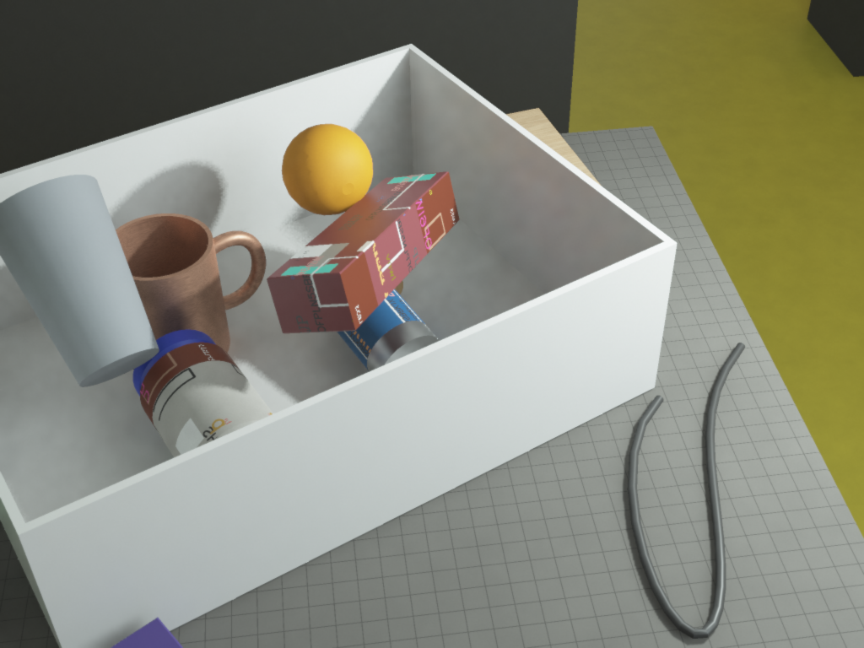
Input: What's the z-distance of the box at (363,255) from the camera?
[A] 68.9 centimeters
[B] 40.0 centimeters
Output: A
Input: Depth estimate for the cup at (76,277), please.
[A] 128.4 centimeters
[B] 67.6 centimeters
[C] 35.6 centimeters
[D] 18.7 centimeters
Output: B
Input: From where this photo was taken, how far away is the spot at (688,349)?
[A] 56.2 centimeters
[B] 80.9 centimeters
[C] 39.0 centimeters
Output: B
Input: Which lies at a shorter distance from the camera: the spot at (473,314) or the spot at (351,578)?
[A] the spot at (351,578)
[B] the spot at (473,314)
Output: A
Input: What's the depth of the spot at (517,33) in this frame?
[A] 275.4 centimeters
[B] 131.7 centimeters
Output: B
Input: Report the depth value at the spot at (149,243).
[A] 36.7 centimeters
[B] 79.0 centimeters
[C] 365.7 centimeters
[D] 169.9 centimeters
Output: B
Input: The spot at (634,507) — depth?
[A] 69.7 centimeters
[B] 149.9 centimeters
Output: A
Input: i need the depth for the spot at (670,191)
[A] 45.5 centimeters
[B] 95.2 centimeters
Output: B
